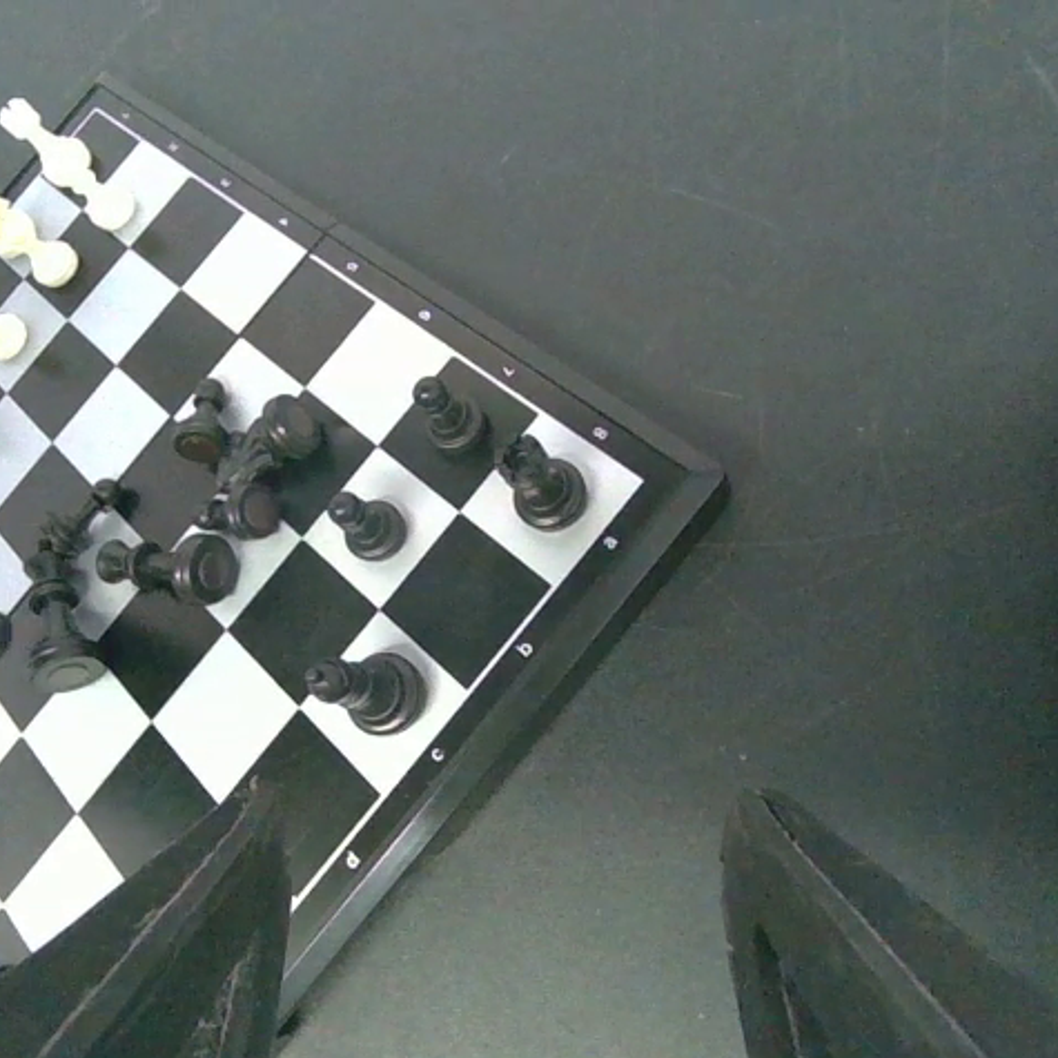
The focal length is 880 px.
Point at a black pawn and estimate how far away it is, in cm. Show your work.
Location: (381, 691)
Endpoints: (321, 699), (427, 689)
Size in pixels = sqrt((427 - 321)**2 + (699 - 689)**2) = 106 px
Physical size ~ 2.5 cm
Depth = focal length * physical size / size in pixels = 880 * 2.5 / 106 = 20.8 cm
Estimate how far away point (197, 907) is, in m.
0.07
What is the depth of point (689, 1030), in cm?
18.2
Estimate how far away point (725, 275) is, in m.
0.23
